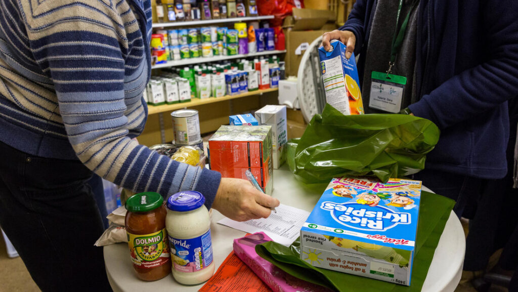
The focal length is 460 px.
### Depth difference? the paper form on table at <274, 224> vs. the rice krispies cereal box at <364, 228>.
17.0cm

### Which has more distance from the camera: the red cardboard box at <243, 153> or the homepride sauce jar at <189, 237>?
The red cardboard box

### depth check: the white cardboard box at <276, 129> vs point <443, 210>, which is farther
The white cardboard box at <276, 129>

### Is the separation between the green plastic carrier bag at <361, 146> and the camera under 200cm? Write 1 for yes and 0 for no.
1

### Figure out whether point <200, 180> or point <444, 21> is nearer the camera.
Point <200, 180>

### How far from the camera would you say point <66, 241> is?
109.7cm

